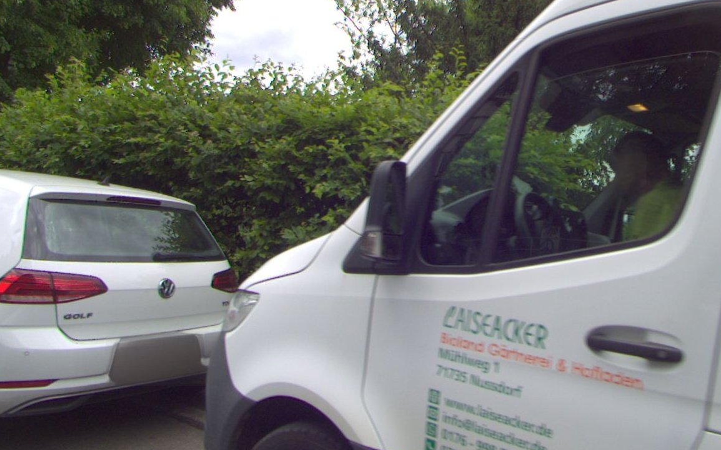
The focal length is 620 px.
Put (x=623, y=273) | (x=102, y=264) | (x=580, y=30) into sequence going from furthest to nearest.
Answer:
(x=102, y=264)
(x=580, y=30)
(x=623, y=273)

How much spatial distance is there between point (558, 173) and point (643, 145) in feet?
1.50

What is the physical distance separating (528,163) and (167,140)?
14.3 ft

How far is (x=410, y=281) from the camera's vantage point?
1.95 meters

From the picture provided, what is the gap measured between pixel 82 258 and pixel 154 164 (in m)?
2.28

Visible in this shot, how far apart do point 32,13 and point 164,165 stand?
9.04 meters

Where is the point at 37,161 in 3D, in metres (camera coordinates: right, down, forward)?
(-3.15, -0.60, 6.70)

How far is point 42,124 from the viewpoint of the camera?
6936 millimetres

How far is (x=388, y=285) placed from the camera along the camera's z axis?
6.64 feet

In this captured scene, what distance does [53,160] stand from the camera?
6.22 metres

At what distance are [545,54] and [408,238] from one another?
0.68 meters

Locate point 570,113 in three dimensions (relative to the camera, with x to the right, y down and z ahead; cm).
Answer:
(92, -47, 261)

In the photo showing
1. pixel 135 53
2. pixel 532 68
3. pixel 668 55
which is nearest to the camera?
pixel 532 68

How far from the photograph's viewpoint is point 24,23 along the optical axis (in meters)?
12.3

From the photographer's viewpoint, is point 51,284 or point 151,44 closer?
point 51,284

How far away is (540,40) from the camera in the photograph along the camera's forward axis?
1779 mm

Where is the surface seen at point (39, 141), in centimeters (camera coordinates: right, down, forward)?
(-301, -76, 643)

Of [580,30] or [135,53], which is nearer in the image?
[580,30]

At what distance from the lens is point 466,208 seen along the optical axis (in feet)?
6.87

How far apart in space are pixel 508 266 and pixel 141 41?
50.6 ft

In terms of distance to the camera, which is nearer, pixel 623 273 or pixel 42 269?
pixel 623 273

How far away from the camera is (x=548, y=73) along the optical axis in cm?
186

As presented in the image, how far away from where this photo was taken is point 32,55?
1226 cm
